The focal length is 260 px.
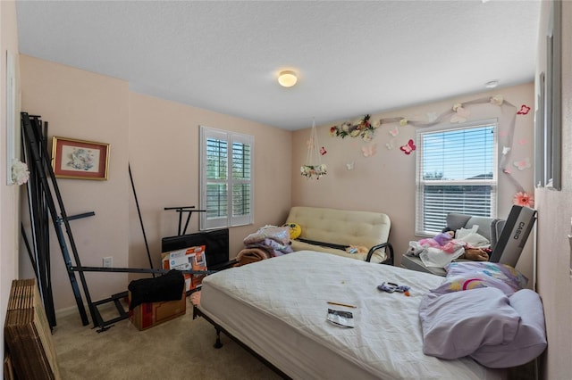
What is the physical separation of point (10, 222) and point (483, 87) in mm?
4229

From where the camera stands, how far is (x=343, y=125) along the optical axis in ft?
13.9

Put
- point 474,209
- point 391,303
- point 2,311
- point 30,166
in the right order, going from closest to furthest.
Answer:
point 2,311
point 391,303
point 30,166
point 474,209

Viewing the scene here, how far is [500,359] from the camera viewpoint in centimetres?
104

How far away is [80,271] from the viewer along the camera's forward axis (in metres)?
2.26

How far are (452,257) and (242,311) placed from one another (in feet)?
7.07

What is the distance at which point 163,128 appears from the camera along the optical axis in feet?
10.8

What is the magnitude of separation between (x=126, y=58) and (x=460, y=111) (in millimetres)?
3665

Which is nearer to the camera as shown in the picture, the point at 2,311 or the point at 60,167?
the point at 2,311

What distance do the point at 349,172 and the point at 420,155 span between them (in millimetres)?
1087

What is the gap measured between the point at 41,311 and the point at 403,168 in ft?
12.9

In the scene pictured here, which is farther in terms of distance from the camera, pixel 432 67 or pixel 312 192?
pixel 312 192

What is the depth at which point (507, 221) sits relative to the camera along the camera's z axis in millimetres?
2129

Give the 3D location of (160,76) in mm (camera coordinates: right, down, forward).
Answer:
(-1280, -1161, 2613)

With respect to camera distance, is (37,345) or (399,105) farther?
(399,105)

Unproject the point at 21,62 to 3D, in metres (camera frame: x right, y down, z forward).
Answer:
(-2.26, -1.09, 2.19)

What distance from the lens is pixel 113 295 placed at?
270cm

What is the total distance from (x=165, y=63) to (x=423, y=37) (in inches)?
85.5

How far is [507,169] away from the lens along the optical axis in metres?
2.86

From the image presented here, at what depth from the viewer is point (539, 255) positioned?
1.71m

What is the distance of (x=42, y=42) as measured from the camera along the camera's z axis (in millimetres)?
2021

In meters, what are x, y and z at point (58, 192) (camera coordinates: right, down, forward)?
(-1.99, 0.02, 2.25)

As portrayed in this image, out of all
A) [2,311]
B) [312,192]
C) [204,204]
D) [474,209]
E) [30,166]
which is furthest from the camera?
[312,192]
